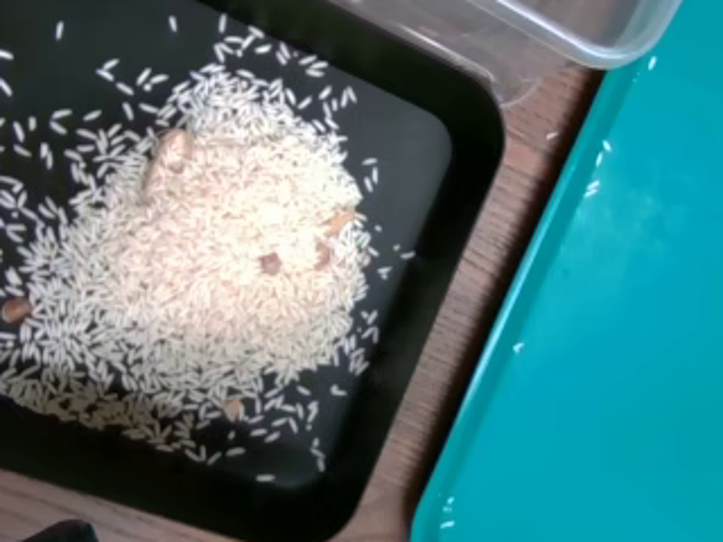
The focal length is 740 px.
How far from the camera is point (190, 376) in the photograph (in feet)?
0.977

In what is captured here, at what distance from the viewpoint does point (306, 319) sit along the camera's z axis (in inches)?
11.86

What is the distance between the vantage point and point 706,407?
32.3cm

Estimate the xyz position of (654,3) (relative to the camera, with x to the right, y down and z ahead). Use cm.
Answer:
(8.6, -7.8, 20.8)

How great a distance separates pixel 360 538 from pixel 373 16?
0.209 meters

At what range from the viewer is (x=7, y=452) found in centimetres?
28.6

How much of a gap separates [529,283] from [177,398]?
0.150 m

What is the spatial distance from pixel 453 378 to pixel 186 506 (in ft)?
0.387

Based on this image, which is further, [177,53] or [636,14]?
[177,53]

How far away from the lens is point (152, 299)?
29.4cm

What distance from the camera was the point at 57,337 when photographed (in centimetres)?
29.2

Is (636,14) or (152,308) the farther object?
(152,308)

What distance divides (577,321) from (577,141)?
78 mm

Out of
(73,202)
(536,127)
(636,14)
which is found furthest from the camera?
(536,127)

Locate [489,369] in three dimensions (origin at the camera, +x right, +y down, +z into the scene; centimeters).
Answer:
(5.5, 4.2, 30.6)

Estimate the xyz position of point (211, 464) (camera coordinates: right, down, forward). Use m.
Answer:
(-0.059, 0.078, 0.302)

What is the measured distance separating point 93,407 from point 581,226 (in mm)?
212

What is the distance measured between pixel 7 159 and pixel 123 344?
79mm

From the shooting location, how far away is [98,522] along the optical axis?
301 mm

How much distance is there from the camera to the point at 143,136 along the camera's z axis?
0.956ft

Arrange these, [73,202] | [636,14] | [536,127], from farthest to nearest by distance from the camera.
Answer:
[536,127] → [73,202] → [636,14]

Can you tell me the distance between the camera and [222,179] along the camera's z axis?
29.5 centimetres
